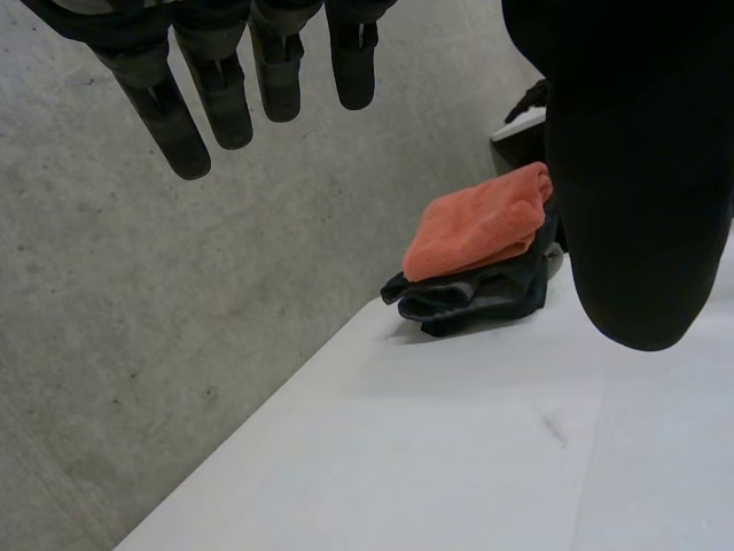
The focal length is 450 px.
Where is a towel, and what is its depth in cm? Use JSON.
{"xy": [477, 226], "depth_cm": 58.4}
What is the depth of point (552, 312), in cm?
59.4
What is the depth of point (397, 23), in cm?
134.1
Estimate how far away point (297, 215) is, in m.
0.909
